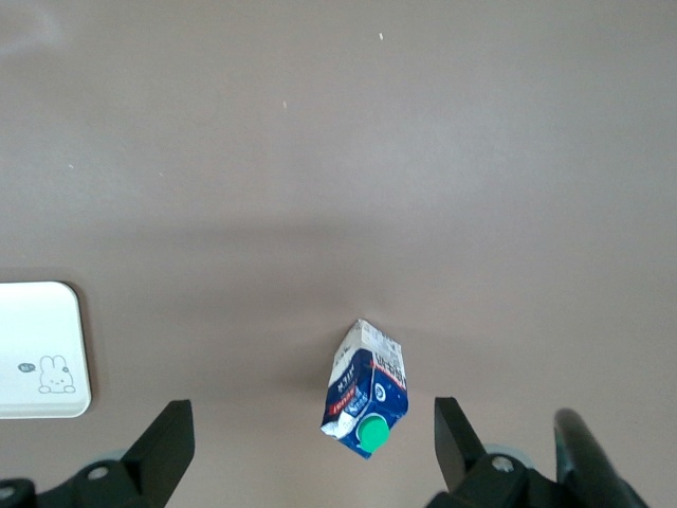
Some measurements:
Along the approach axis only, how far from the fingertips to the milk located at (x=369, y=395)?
Looks like 24.4 cm.
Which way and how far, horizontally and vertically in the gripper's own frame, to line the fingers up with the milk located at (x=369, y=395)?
It's 4.2 cm to the right and 11.2 cm down.
